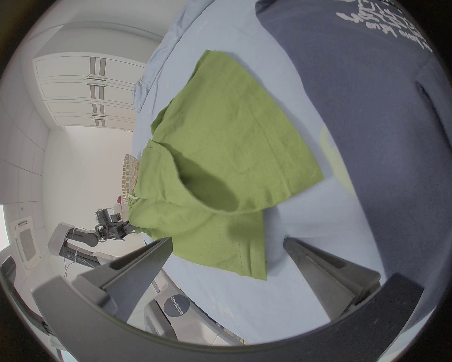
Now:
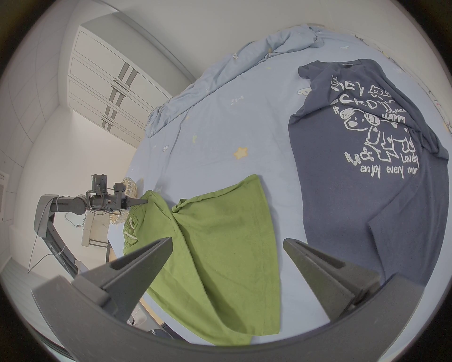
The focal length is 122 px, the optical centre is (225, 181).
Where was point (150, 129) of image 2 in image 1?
[136, 104]
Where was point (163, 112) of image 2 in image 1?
[143, 81]
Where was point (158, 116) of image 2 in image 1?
[140, 88]
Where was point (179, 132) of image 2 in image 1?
[157, 89]
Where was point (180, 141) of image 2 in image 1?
[159, 95]
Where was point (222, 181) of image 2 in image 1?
hidden
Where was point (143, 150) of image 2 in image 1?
[137, 126]
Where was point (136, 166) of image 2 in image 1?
[135, 143]
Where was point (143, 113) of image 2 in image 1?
[128, 94]
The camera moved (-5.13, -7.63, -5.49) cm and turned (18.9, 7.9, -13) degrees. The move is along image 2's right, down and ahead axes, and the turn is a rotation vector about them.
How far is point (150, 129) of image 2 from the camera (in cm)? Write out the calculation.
Match in image 1: (136, 104)
Lens distortion: too large to triangulate
Estimated depth ≈ 89.2 cm
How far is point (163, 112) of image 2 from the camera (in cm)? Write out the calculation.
Match in image 1: (143, 81)
Lens distortion: too large to triangulate
Estimated depth ≈ 81.6 cm
